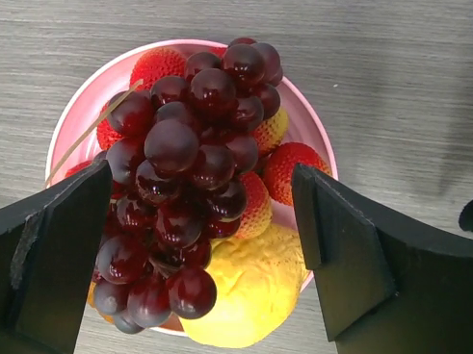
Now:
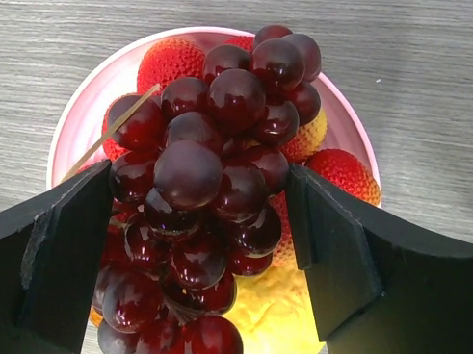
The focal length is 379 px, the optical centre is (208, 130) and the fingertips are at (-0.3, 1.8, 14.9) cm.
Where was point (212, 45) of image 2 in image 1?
[192, 53]
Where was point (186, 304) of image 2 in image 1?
[169, 263]
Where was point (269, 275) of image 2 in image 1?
[242, 248]
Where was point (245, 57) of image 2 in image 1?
[218, 61]
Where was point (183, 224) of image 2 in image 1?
[167, 190]
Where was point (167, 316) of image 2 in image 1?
[152, 272]
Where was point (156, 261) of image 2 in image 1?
[143, 226]
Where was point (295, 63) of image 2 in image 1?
[257, 63]
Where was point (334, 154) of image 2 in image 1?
[296, 146]
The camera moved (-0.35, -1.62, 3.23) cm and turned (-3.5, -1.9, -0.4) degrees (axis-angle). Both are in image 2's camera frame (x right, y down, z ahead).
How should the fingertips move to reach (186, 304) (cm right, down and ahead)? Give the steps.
In image 1: (169, 263)
Lens distortion: small
Corrected for the turn = (169, 263) rotated by (3.5, 1.9, 0.4) degrees = (181, 237)
Disparity in y = 237 - 304 = -67 px
Pixels from centre = 237 - 130 = 107 px
Depth = (focal length × move down - pixels from centre × move ahead) / disparity = (379 × (-1.62) - 107 × 3.23) / (-67) = (-613.98 - 345.61) / (-67) = -959.59 / (-67) = 14.3 cm
Right of the camera = (x - centre x) × depth / focal length = (186 - 208) × 14.3 / 379 = -0.8 cm
Down from the camera = (y - centre y) × depth / focal length = (304 - 130) × 14.3 / 379 = 6.6 cm
Offset = (right, down, depth) - fingertips = (-0.8, 6.6, 14.3) - (-0.3, 1.8, 14.9) = (-0.5, 4.8, -0.6) cm
Between the fingers? no
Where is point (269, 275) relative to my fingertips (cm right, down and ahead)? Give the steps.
In image 1: (242, 248)
Lens distortion: small
Corrected for the turn = (242, 248) rotated by (3.5, 1.9, 0.4) degrees = (253, 224)
Disparity in y = 224 - 275 = -51 px
Pixels from centre = 224 - 130 = 94 px
Depth = (focal length × move down - pixels from centre × move ahead) / disparity = (379 × (-1.62) - 94 × 3.23) / (-51) = (-613.98 - 303.62) / (-51) = -917.6 / (-51) = 18.0 cm
Right of the camera = (x - centre x) × depth / focal length = (269 - 208) × 18.0 / 379 = 2.9 cm
Down from the camera = (y - centre y) × depth / focal length = (275 - 130) × 18.0 / 379 = 6.9 cm
Offset = (right, down, depth) - fingertips = (2.9, 6.9, 18.0) - (-0.3, 1.8, 14.9) = (3.2, 5.1, 3.1) cm
Between the fingers? no
